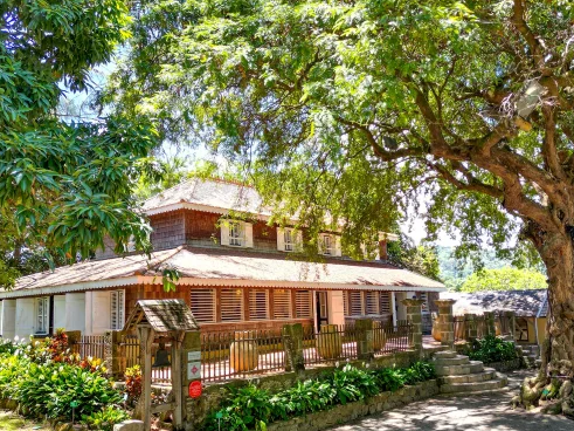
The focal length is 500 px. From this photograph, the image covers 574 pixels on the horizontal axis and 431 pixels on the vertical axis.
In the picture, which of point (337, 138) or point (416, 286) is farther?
point (416, 286)

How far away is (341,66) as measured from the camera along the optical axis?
9.43 meters

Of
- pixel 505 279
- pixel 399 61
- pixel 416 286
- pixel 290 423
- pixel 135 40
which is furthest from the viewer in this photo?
pixel 505 279

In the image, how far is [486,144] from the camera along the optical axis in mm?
11563

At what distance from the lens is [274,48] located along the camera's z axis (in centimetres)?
1083

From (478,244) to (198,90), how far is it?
14022mm

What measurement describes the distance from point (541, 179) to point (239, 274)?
974 centimetres

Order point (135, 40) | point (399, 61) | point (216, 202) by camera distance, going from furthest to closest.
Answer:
point (216, 202), point (135, 40), point (399, 61)

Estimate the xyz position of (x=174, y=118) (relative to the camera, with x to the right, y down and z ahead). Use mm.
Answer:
(-3165, -2711, 14304)

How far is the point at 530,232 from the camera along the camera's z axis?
14.3 m

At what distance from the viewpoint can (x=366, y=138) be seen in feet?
44.3

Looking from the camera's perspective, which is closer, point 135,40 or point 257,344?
point 257,344

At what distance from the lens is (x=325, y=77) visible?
1048cm

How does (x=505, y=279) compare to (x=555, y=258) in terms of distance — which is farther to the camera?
(x=505, y=279)

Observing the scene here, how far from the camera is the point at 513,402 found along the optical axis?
12.9 metres

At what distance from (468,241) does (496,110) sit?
380 inches

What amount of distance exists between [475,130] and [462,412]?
7721 millimetres

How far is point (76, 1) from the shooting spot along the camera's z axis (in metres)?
8.27

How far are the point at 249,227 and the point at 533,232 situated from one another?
1136 cm

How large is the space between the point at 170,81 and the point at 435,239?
41.7ft

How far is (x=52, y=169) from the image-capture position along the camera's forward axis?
632cm

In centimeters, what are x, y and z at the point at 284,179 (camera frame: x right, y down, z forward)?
(-7, -107, 1522)

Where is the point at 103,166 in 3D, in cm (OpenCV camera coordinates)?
(-238, -63, 655)
